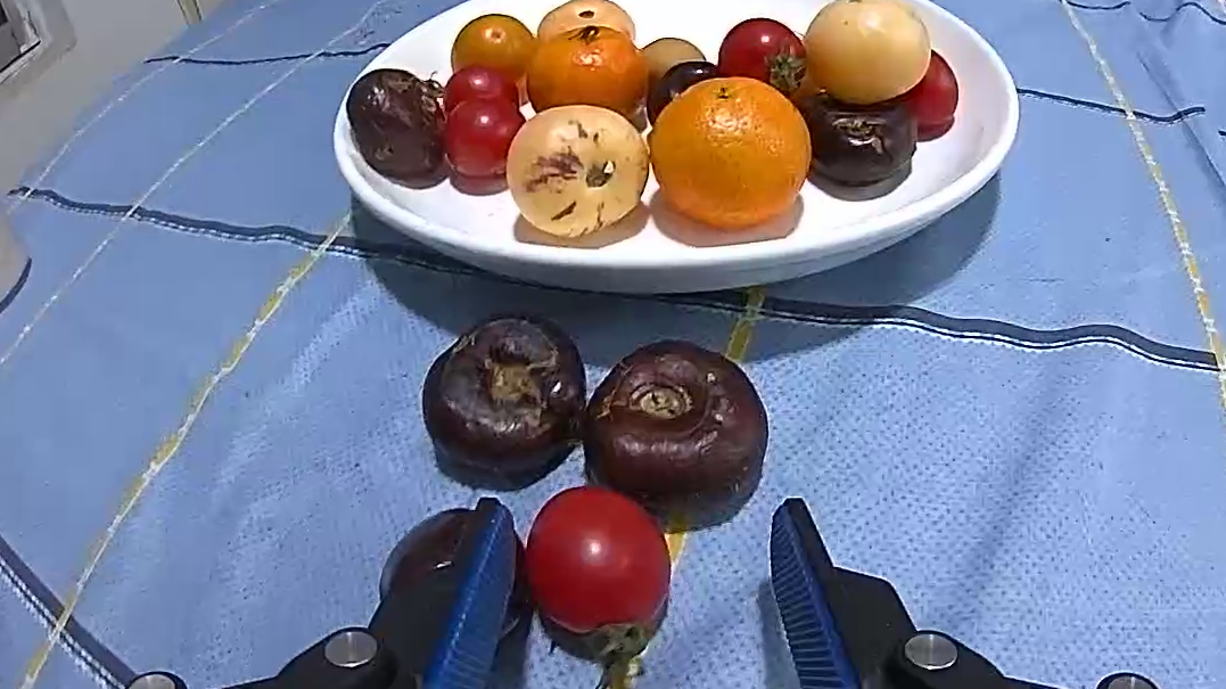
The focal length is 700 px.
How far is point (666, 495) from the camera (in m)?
0.146
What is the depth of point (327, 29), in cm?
42.5
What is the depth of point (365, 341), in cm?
20.3
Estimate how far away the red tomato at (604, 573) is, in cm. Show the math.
True span ≈ 2.8 cm
Endpoints: (525, 558), (669, 586)
Span in pixels = sqrt((669 - 525)^2 + (586 - 558)^2) = 147 px
Depth = focal length * true span / span in pixels = 700 * 2.8 / 147 = 13.3 cm
